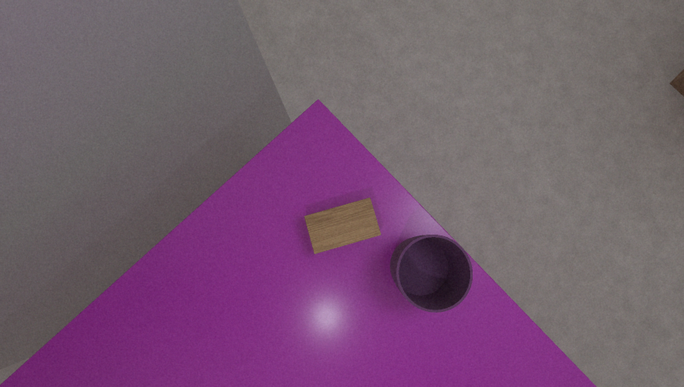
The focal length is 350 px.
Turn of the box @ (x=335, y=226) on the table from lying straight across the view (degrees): 16
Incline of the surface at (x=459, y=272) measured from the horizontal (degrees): 88
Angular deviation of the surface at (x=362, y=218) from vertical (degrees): 90
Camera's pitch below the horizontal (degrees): 84
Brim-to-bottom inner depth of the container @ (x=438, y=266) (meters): 0.11
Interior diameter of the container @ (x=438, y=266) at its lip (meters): 0.13
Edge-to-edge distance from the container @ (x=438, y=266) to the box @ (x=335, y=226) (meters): 0.04
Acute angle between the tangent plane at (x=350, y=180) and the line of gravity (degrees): 90
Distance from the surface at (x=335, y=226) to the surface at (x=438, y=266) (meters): 0.24
